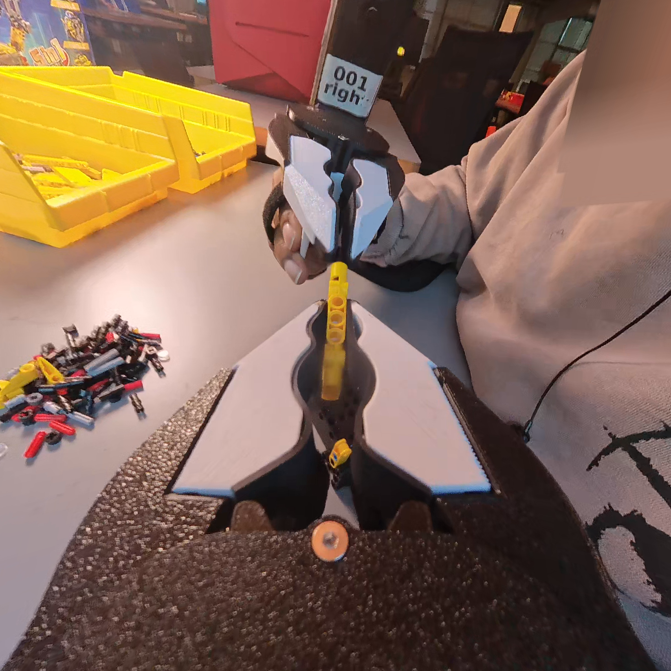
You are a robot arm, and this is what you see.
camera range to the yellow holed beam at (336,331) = 12.6 cm.
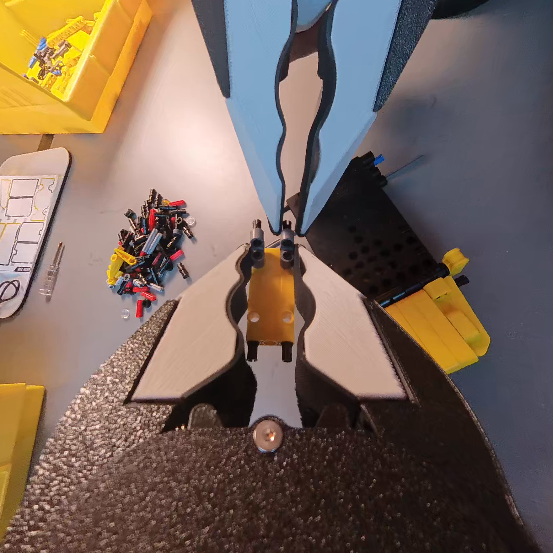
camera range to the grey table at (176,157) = 26.5 cm.
